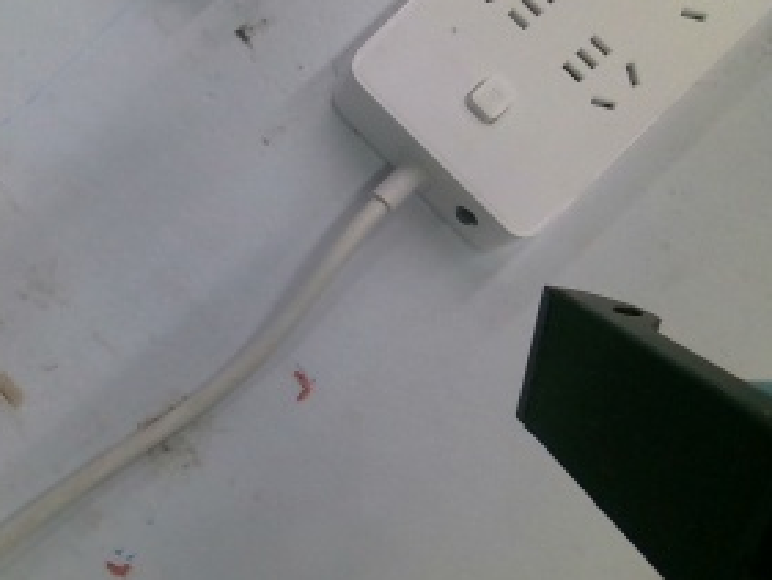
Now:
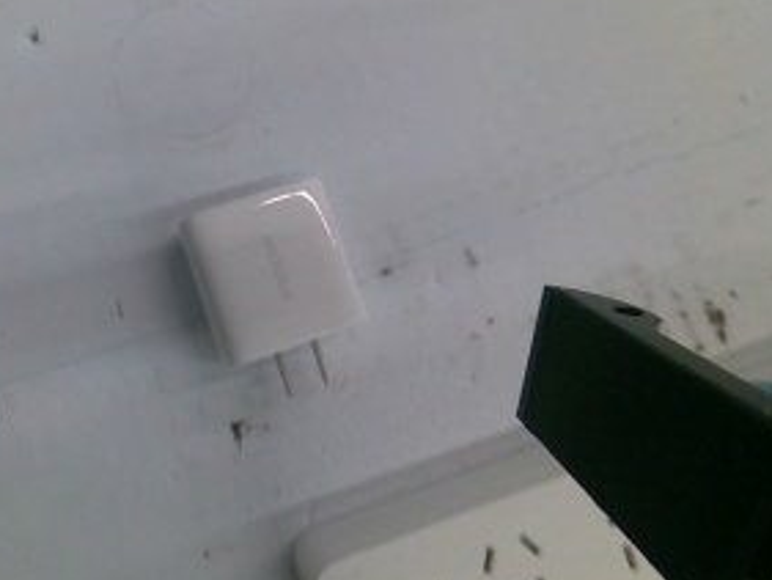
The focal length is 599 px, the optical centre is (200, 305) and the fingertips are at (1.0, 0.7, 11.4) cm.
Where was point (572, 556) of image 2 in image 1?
out of view
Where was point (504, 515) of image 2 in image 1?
out of view
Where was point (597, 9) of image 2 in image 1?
out of view
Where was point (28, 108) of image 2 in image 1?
out of view
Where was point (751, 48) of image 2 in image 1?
out of view
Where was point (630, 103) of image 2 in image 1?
out of view
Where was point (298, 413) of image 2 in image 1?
out of view
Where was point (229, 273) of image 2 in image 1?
out of view
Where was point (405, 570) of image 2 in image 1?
[420, 29]
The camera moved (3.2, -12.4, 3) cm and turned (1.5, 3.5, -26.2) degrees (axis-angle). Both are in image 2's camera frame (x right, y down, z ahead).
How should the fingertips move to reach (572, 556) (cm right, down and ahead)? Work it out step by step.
Same point in image 1: out of view, so can't triangulate
Depth ~ 17.7 cm
Right of the camera = (x - centre x) * depth / focal length = (572 - 200) * 17.7 / 599 = 11.0 cm
Down from the camera = (y - centre y) * depth / focal length = (556 - 305) * 17.7 / 599 = 7.4 cm
From the fingertips = (right, down, depth) - fingertips = (11.0, 7.4, 17.7) - (1.0, 0.7, 11.4) = (10.0, 6.7, 6.3) cm
Would closing now pinch that exact spot? no
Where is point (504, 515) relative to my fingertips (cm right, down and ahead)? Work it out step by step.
Same point in image 1: out of view, so can't triangulate
Depth ~ 17.6 cm
Right of the camera = (x - centre x) * depth / focal length = (504 - 200) * 17.6 / 599 = 8.9 cm
Down from the camera = (y - centre y) * depth / focal length = (515 - 305) * 17.6 / 599 = 6.2 cm
From the fingertips = (right, down, depth) - fingertips = (8.9, 6.2, 17.6) - (1.0, 0.7, 11.4) = (7.9, 5.5, 6.2) cm
Would closing now pinch that exact spot? no
